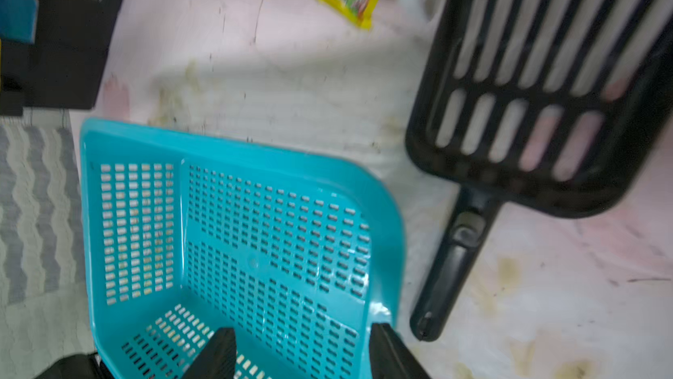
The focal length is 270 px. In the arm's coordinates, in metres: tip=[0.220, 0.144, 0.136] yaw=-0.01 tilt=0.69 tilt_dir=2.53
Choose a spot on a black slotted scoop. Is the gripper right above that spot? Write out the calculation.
Black slotted scoop: pixel (545, 74)
Spot straight below the gripper: (402, 243)
Gap right in the picture ≈ 0.073 m
Gap up in the picture ≈ 0.103 m
Picture right, in the arm's axes = (cos(yaw), sin(yaw)) = (cos(-0.01), sin(-0.01)) = (1.000, -0.010)
Picture up, in the arm's axes = (-sin(yaw), cos(yaw)) = (0.010, 1.000)
Move = gap right × picture right + gap up × picture up = 0.073 × (1.000, -0.010) + 0.103 × (0.010, 1.000) = (0.074, 0.102) m
Goal = tip + move = (0.220, 0.144) + (0.074, 0.102) = (0.294, 0.246) m
Distance to move = √(0.074² + 0.102²) = 0.126 m
Lined up (within 0.02 m)? 0.126 ≥ 0.02, so no
